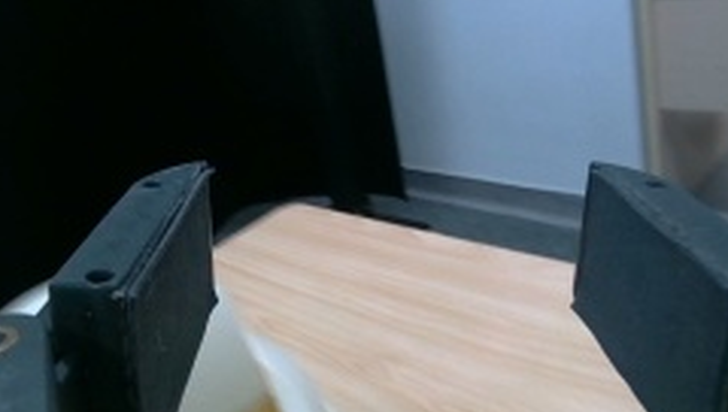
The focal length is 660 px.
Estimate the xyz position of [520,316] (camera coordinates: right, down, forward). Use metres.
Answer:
(0.118, 0.084, 0.512)

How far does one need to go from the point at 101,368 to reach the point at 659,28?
154.0 cm

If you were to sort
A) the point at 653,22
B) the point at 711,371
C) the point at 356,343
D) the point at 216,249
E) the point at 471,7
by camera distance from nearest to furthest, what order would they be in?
the point at 711,371, the point at 356,343, the point at 216,249, the point at 653,22, the point at 471,7

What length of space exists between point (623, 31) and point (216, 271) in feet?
3.759

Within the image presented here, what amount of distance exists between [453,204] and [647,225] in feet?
6.182

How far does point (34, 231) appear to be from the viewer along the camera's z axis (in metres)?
1.321

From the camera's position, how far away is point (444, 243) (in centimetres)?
63.4

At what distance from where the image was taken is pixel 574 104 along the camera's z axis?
5.248 ft

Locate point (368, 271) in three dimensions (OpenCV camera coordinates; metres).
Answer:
(0.004, 0.060, 0.619)

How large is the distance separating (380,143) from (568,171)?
488 millimetres

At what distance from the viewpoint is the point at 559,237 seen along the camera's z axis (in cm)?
168.8

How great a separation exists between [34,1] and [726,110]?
56.44 inches

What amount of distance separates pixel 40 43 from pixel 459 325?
1.125 m

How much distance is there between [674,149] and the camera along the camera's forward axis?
5.283ft

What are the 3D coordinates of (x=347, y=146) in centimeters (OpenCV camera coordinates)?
(-4.5, -16.0, 176.8)

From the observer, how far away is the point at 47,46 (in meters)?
1.283

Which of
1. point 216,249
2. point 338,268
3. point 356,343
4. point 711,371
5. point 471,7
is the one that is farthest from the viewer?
point 471,7

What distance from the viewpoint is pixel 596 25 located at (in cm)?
147.9

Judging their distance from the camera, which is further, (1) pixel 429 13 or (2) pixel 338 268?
(1) pixel 429 13

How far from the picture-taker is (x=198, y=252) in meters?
0.093

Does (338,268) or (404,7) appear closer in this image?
(338,268)

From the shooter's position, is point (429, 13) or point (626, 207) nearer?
point (626, 207)

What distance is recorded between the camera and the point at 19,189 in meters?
1.289
